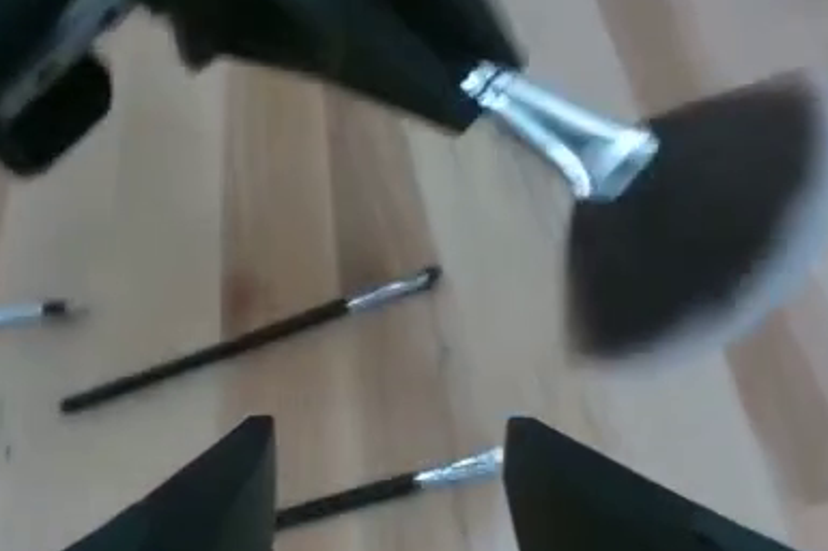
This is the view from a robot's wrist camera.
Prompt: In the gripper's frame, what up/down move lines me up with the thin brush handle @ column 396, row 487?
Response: 6.9cm down

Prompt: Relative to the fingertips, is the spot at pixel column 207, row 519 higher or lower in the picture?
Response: lower

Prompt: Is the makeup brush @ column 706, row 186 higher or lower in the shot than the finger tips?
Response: higher

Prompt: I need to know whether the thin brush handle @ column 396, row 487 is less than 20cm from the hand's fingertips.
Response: yes

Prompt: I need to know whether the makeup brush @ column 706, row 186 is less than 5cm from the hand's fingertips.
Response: no

